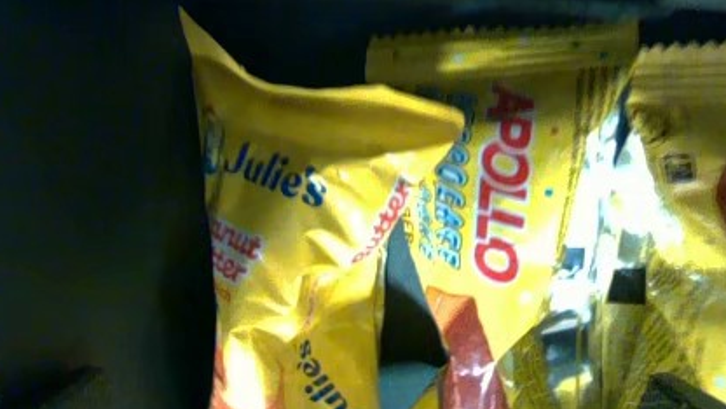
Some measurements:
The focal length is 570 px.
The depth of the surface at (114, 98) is 9.4 centimeters.
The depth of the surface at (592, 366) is 12.4 centimeters.
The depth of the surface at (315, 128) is 10.6 centimeters.
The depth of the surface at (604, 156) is 11.0 centimeters.
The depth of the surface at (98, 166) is 9.2 centimeters.
